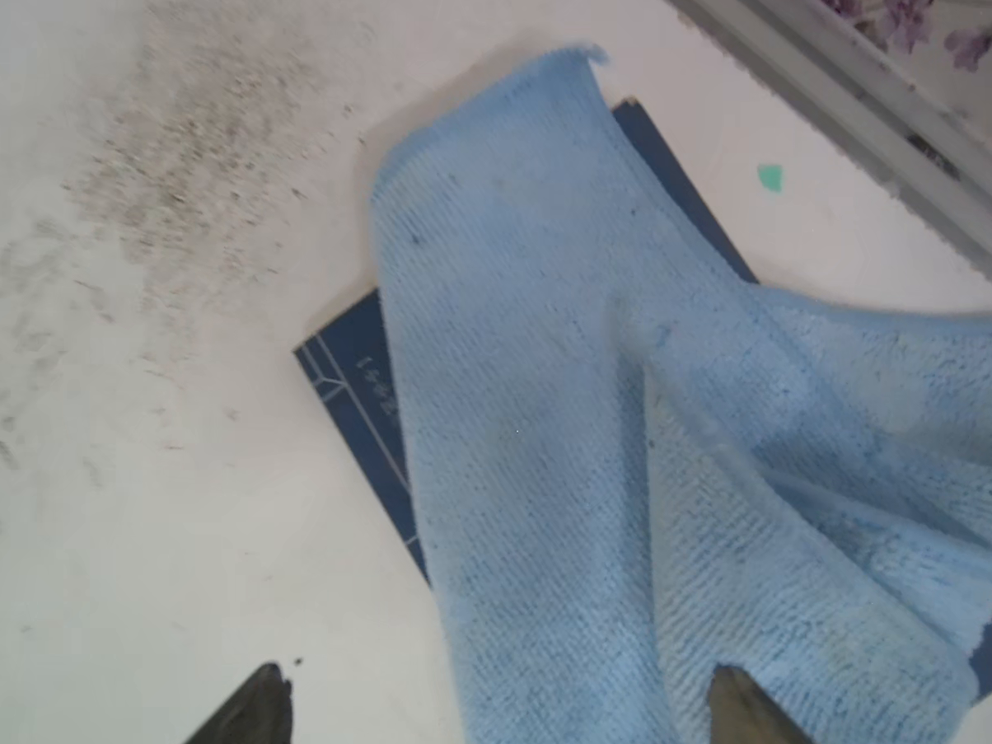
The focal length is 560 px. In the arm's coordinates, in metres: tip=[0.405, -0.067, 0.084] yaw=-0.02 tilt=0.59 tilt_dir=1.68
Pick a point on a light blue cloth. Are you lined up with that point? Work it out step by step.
Light blue cloth: at (729, 471)
Going straight down, the gripper lands at: (511, 596)
Error right in the image ≈ 0.056 m
Error up in the image ≈ 0.035 m
Image right, in the arm's axes = (cos(yaw), sin(yaw)) = (cos(-0.02), sin(-0.02)) = (1.000, -0.020)
Image up, in the arm's axes = (-sin(yaw), cos(yaw)) = (0.020, 1.000)
Move = error right * image right + error up * image up = 0.056 * (1.000, -0.020) + 0.035 * (0.020, 1.000) = (0.057, 0.034) m
Goal = tip + move = (0.405, -0.067) + (0.057, 0.034) = (0.462, -0.033) m
Length of the move = sqrt(0.057^2 + 0.034^2) = 0.066 m
Lined up (within 0.02 m)? 0.066 >= 0.02, so no
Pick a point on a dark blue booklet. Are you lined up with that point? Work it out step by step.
Dark blue booklet: at (345, 357)
Going straight down, the gripper lands at: (511, 596)
Error right in the image ≈ -0.054 m
Error up in the image ≈ 0.067 m
Image right, in the arm's axes = (cos(yaw), sin(yaw)) = (cos(-0.02), sin(-0.02)) = (1.000, -0.020)
Image up, in the arm's axes = (-sin(yaw), cos(yaw)) = (0.020, 1.000)
Move = error right * image right + error up * image up = -0.054 * (1.000, -0.020) + 0.067 * (0.020, 1.000) = (-0.053, 0.068) m
Goal = tip + move = (0.405, -0.067) + (-0.053, 0.068) = (0.352, 0.001) m
Length of the move = sqrt((-0.053)^2 + 0.068^2) = 0.086 m
Lined up (within 0.02 m)? 0.086 >= 0.02, so no
